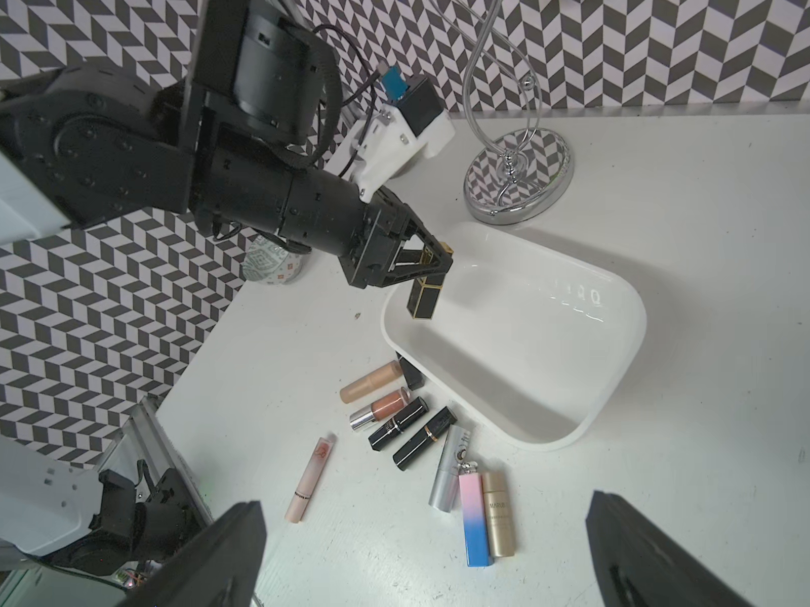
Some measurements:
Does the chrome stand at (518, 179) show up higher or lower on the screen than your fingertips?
The chrome stand at (518, 179) is higher in the shot.
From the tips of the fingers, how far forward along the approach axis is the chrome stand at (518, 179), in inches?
The chrome stand at (518, 179) lies ahead of the gripper tips, along the gripper axis, by 16.6 inches.
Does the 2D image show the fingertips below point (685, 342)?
Yes.
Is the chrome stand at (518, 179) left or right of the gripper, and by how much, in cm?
The horizontal offset in the image from the tool tip to the chrome stand at (518, 179) is 15.0 centimeters right.
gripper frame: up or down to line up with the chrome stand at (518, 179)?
In the gripper frame, pointing straight at the chrome stand at (518, 179) requires the gripper to move up.
